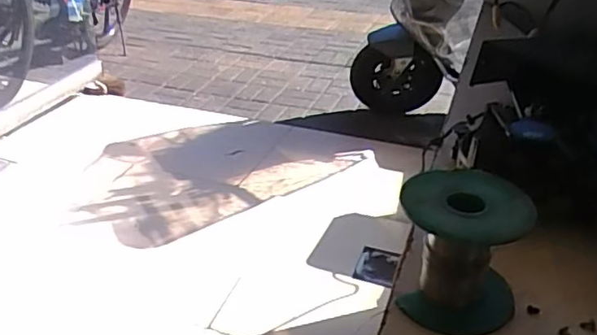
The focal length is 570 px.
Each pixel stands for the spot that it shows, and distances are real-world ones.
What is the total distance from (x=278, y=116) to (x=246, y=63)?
0.450 metres

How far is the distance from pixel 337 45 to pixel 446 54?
2.950ft

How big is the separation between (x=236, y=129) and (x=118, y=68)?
707 mm

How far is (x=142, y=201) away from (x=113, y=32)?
1.026 meters

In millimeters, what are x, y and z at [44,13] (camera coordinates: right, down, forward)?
(-1035, -628, 2279)

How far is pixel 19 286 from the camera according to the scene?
4.964ft

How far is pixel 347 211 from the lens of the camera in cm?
168.8

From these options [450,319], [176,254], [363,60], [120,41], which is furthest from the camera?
[120,41]

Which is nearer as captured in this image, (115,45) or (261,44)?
(115,45)

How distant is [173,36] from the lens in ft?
8.447

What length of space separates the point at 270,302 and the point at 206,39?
1.494 m

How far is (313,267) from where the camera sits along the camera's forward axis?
1.461m

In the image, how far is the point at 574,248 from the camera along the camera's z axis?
0.362 metres

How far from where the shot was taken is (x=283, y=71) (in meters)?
2.453

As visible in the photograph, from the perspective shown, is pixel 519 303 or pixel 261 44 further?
pixel 261 44

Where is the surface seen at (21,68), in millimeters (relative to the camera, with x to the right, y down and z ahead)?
(-1023, -365, 2065)

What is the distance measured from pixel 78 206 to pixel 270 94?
97.2 cm

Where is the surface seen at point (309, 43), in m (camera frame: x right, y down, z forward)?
(0.049, -0.562, 2.596)

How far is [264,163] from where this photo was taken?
191.3 cm

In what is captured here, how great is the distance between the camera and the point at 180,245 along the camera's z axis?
58.19 inches

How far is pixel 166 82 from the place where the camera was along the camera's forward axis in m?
2.248

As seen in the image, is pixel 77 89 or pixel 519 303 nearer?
pixel 519 303

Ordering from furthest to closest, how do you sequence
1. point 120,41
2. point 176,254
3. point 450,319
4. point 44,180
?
point 120,41 > point 44,180 > point 176,254 > point 450,319
